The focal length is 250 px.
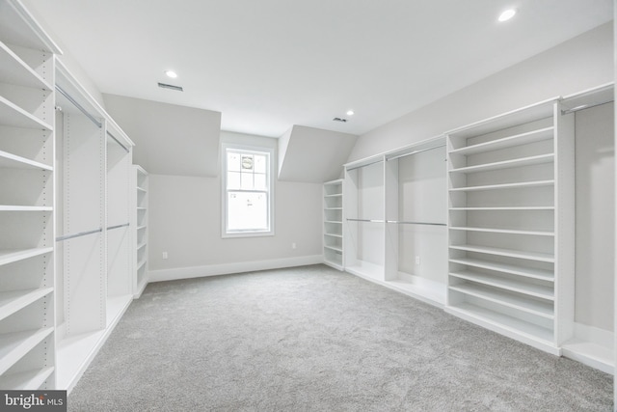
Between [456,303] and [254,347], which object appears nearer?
[254,347]

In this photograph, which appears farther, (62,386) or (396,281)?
(396,281)

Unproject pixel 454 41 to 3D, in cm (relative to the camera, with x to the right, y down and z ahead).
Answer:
(126, -142, 215)

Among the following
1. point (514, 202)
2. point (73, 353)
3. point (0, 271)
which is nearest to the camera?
point (0, 271)

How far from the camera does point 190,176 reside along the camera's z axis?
14.6 ft

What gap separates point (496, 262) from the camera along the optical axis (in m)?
2.73

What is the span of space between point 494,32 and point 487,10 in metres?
0.32

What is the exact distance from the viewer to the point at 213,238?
460 cm

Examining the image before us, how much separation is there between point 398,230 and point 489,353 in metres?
2.19

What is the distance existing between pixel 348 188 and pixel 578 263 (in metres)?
3.24

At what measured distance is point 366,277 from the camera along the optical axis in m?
4.21

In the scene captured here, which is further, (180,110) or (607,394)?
(180,110)

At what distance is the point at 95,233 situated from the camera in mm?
2260

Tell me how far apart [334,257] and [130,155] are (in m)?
4.03

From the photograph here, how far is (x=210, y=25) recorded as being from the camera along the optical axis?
198 cm

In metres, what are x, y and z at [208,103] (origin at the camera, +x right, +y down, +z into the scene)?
(-1.37, -1.41, 3.44)

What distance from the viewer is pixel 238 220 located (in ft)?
16.1

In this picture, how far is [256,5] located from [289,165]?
3.20 m

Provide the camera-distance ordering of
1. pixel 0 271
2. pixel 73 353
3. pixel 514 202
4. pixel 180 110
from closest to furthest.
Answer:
pixel 0 271 → pixel 73 353 → pixel 514 202 → pixel 180 110

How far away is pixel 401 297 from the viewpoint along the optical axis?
11.0 ft

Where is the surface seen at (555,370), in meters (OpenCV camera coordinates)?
(1.79, 1.19, 1.81)

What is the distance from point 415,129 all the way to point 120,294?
4.59 meters

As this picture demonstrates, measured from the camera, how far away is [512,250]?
262 cm
